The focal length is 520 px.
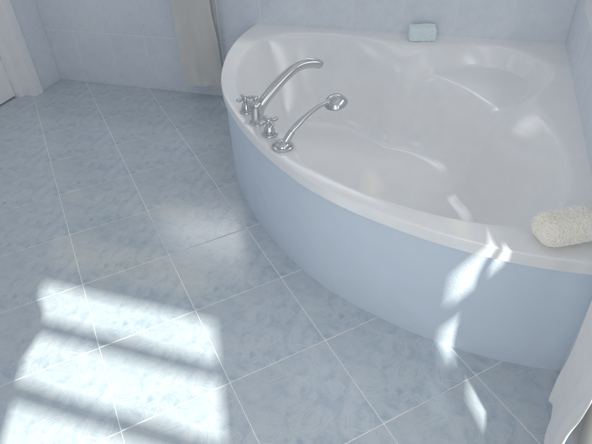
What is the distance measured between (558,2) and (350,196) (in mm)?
1563

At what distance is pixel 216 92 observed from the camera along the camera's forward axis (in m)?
3.18

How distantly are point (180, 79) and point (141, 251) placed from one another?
4.93ft

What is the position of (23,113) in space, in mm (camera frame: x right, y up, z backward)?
(-1629, 646, -3112)

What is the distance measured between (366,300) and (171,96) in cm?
205

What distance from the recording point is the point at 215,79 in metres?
3.05

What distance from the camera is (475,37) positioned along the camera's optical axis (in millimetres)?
2529

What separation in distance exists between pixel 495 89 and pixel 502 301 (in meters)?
1.17

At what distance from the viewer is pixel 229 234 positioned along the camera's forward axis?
7.05ft

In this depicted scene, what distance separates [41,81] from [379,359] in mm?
2877

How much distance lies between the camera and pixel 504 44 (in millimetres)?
2446

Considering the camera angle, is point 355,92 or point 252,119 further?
point 355,92

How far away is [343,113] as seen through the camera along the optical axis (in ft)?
8.99

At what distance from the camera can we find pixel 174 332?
1.75 meters

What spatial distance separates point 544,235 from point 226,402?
1.00 meters

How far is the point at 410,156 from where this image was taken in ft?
8.23

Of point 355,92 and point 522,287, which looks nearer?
point 522,287

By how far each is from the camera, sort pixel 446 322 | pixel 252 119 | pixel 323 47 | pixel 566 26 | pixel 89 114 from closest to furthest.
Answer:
pixel 446 322 → pixel 252 119 → pixel 566 26 → pixel 323 47 → pixel 89 114

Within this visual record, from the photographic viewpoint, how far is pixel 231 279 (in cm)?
194

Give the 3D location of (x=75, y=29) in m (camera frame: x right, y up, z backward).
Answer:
(-1.36, 1.19, -3.22)

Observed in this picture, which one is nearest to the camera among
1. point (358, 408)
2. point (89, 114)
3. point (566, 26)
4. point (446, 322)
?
point (358, 408)

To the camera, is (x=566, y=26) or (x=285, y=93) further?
(x=285, y=93)

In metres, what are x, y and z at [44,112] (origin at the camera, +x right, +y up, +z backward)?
(-1.50, 0.65, -3.11)
